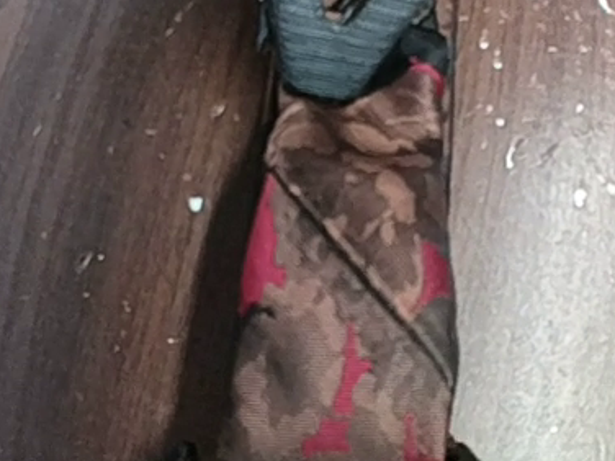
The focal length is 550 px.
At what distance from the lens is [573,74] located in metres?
0.120

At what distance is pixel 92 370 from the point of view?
0.108 metres

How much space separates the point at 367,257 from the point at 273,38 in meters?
0.046

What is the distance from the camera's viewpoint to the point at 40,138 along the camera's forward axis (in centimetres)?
12.1

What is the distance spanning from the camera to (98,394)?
10.7 centimetres

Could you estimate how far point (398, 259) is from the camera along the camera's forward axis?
85 millimetres

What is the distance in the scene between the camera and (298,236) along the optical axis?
85 mm

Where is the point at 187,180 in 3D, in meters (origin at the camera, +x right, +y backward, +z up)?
(-0.026, -0.117, 0.011)

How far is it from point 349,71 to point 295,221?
34mm

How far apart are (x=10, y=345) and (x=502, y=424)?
0.350 ft

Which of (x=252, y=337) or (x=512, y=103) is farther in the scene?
(x=512, y=103)

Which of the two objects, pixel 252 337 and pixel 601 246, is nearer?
pixel 252 337

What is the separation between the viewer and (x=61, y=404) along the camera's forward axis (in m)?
0.107

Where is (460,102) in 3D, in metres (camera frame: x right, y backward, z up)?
(0.035, -0.119, 0.029)

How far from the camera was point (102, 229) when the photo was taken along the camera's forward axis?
0.378 ft
